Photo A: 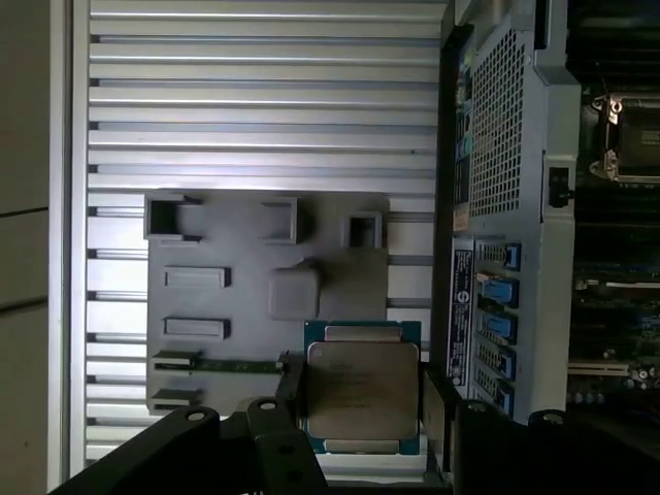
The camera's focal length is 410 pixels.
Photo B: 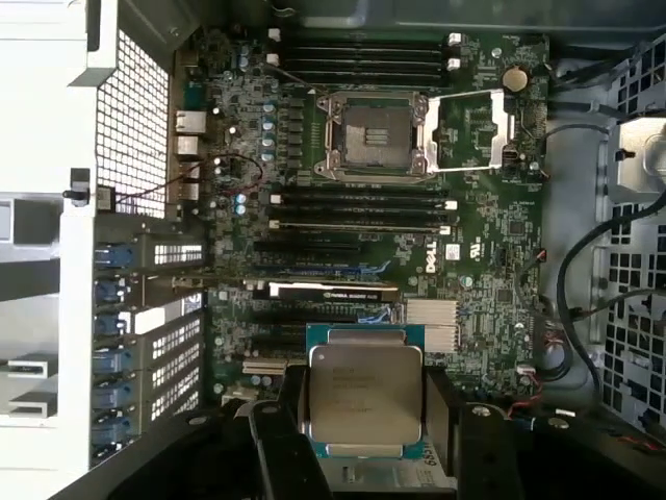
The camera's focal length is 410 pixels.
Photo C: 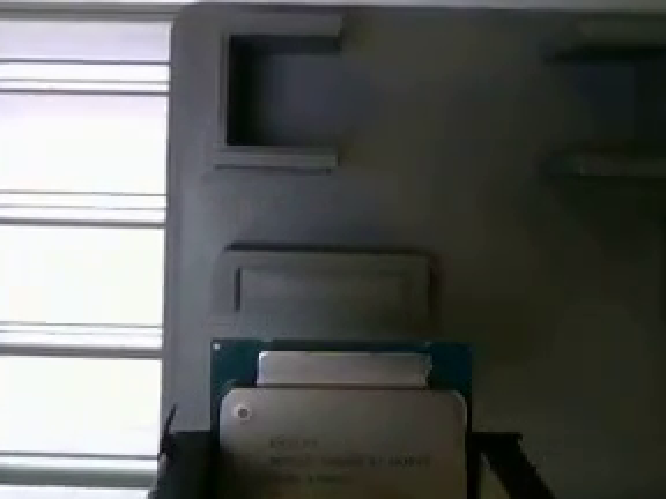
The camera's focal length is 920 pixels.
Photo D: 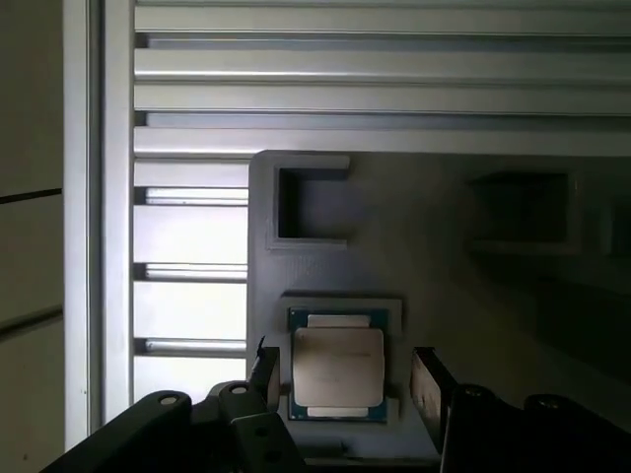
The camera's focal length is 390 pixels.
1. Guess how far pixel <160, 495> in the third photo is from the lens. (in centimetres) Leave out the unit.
13.4
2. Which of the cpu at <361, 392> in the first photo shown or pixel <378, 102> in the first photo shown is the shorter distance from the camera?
cpu at <361, 392> in the first photo shown
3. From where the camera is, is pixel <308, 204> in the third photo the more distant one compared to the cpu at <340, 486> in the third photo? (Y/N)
Y
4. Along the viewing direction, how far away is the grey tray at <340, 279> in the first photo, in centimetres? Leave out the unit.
37.0
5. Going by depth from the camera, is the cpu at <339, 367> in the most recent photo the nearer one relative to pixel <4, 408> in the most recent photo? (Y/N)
Y
